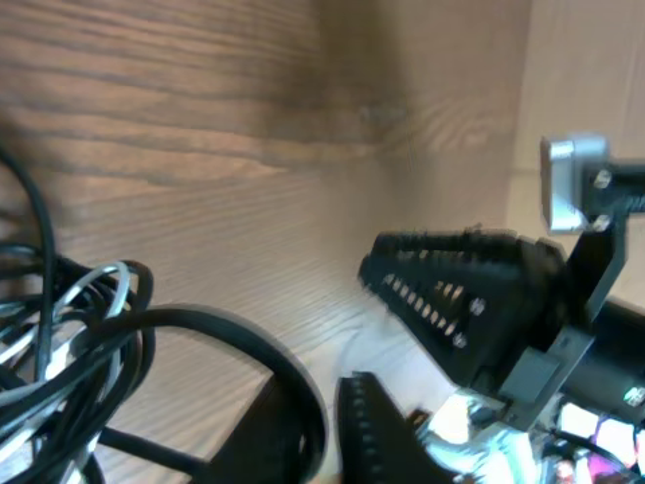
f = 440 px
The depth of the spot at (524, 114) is 812 mm.
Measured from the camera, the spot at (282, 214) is 339 mm away.
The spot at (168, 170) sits 253 mm from the camera.
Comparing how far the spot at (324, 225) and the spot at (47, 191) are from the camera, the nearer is the spot at (47, 191).
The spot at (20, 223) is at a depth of 197 mm.
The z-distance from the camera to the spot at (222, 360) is 316 mm.
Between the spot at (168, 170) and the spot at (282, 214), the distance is 106 mm.
